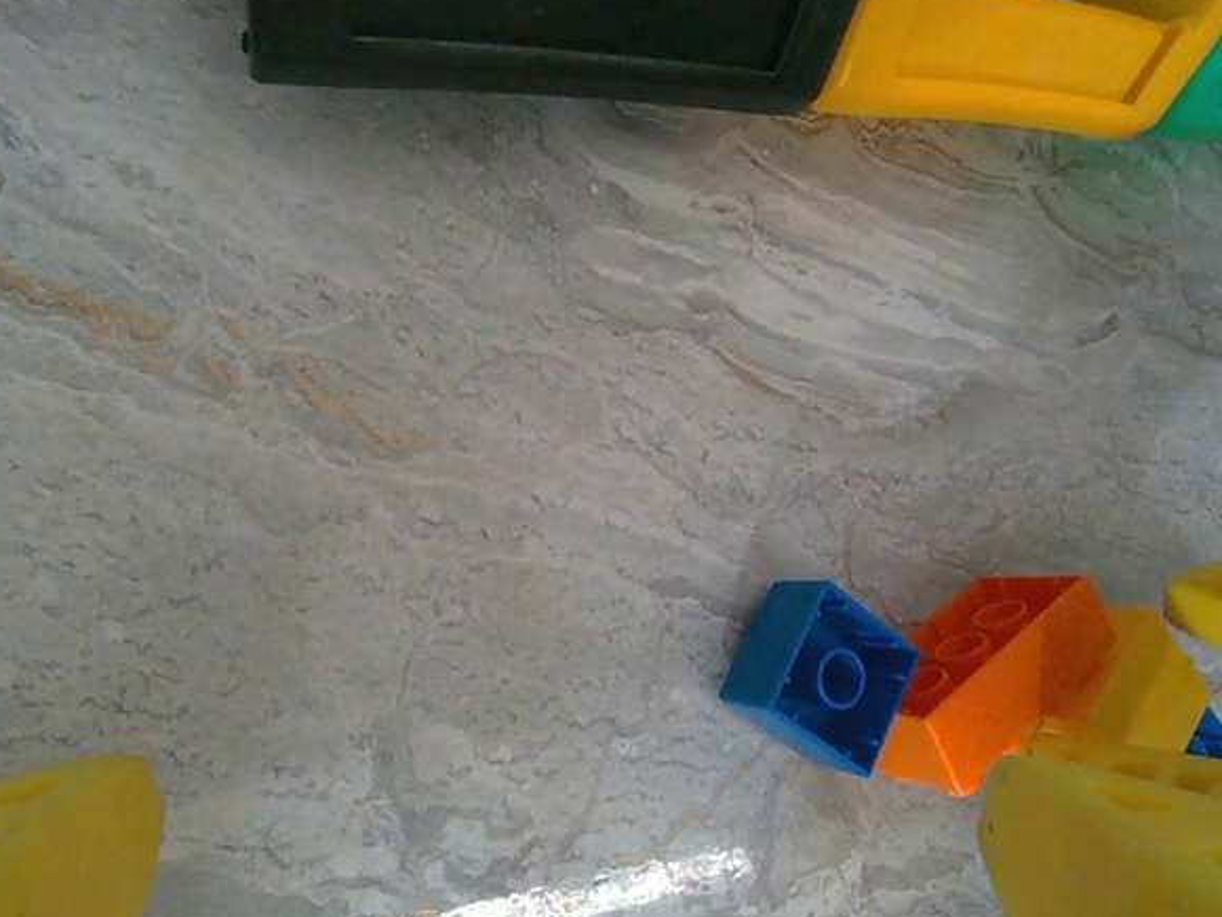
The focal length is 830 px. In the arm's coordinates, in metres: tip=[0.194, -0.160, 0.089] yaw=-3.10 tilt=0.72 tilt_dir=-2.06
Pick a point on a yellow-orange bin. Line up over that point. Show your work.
Yellow-orange bin: pixel (1098, 64)
Where the gripper would land: (410, 726)
Gap right in the picture ≈ 0.164 m
Gap up in the picture ≈ 0.160 m
Picture right, in the arm's axes = (cos(yaw), sin(yaw)) = (cos(-3.10), sin(-3.10)) = (-0.999, -0.042)
Picture up, in the arm's axes = (-sin(yaw), cos(yaw)) = (0.042, -0.999)
Move = gap right × picture right + gap up × picture up = 0.164 × (-0.999, -0.042) + 0.160 × (0.042, -0.999) = (-0.157, -0.167) m
New position = tip + move = (0.194, -0.160) + (-0.157, -0.167) = (0.037, -0.327) m
Distance to move = √((-0.157)² + (-0.167)²) = 0.229 m
Already lined up (within 0.02 m)? 0.229 ≥ 0.02, so no
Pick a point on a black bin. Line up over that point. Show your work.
Black bin: pixel (708, 47)
Where the gripper would land: (410, 726)
Gap right in the picture ≈ 0.049 m
Gap up in the picture ≈ 0.135 m
Picture right, in the arm's axes = (cos(yaw), sin(yaw)) = (cos(-3.10), sin(-3.10)) = (-0.999, -0.042)
Picture up, in the arm's axes = (-sin(yaw), cos(yaw)) = (0.042, -0.999)
Move = gap right × picture right + gap up × picture up = 0.049 × (-0.999, -0.042) + 0.135 × (0.042, -0.999) = (-0.043, -0.137) m
New position = tip + move = (0.194, -0.160) + (-0.043, -0.137) = (0.151, -0.297) m
Distance to move = √((-0.043)² + (-0.137)²) = 0.144 m
Already lined up (within 0.02 m)? 0.144 ≥ 0.02, so no
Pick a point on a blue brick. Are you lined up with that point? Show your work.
Blue brick: pixel (822, 671)
Where the gripper would land: (410, 726)
Gap right in the picture ≈ 0.089 m
Gap up in the picture ≈ 0.009 m
Picture right, in the arm's axes = (cos(yaw), sin(yaw)) = (cos(-3.10), sin(-3.10)) = (-0.999, -0.042)
Picture up, in the arm's axes = (-sin(yaw), cos(yaw)) = (0.042, -0.999)
Move = gap right × picture right + gap up × picture up = 0.089 × (-0.999, -0.042) + 0.009 × (0.042, -0.999) = (-0.089, -0.013) m
New position = tip + move = (0.194, -0.160) + (-0.089, -0.013) = (0.105, -0.173) m
Distance to move = √((-0.089)² + (-0.013)²) = 0.090 m
Lined up (within 0.02 m)? 0.090 ≥ 0.02, so no
